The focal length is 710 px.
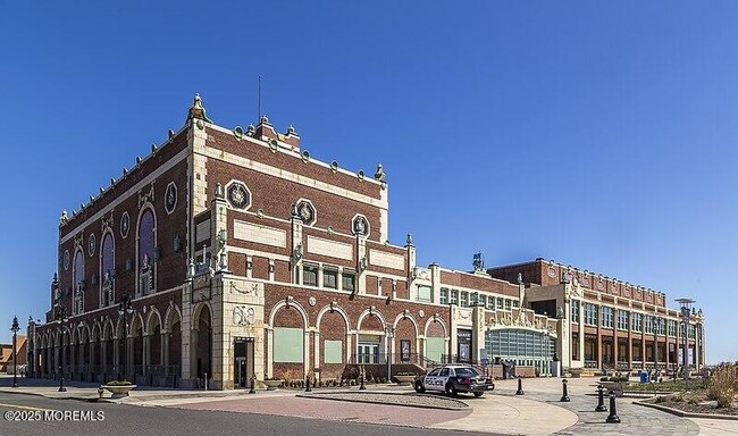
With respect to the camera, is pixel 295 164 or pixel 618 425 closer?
pixel 618 425

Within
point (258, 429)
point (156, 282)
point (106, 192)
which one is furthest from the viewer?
point (106, 192)

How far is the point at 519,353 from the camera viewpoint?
231 ft

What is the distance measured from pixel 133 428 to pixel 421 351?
40189 millimetres

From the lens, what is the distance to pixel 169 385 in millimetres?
48781

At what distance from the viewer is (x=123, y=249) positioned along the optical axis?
212 feet

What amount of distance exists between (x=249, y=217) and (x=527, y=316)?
3391cm

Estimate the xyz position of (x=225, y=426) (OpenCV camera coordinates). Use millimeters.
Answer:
(-4377, 6349, 21594)

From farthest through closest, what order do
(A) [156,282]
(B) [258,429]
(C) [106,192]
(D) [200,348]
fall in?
(C) [106,192], (A) [156,282], (D) [200,348], (B) [258,429]

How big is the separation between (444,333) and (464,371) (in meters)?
27.1

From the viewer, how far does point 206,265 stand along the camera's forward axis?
4628 cm

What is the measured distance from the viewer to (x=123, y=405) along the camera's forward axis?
1259 inches

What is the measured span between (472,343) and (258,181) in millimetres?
25020

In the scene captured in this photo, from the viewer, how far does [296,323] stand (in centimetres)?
4816

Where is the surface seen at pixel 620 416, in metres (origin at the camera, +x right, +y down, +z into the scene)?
(8.78, 6.92, 24.73)

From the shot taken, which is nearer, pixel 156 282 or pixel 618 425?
pixel 618 425

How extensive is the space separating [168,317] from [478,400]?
2590cm

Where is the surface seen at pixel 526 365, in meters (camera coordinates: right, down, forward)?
(15.69, 14.67, 70.69)

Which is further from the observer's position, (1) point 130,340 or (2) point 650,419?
(1) point 130,340

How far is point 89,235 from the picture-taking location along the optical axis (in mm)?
75562

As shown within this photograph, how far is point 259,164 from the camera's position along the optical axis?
185 ft

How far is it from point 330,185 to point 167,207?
46.6 ft

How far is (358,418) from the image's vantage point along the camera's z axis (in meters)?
24.5
